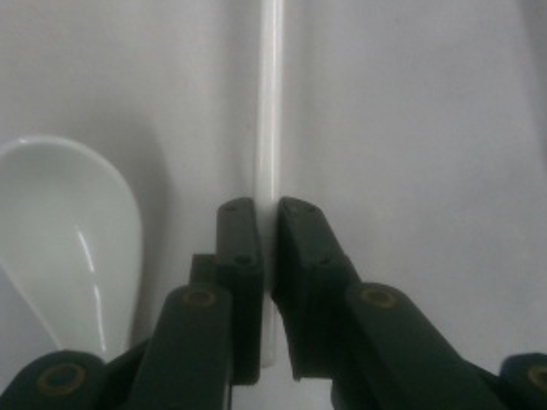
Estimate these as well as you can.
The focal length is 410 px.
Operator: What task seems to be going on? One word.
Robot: Grasping
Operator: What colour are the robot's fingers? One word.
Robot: Black
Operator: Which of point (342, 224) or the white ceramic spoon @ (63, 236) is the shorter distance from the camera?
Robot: the white ceramic spoon @ (63, 236)
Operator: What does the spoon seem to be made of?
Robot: Glossy ceramic or plastic
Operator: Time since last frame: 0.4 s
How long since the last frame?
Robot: 0.4 s
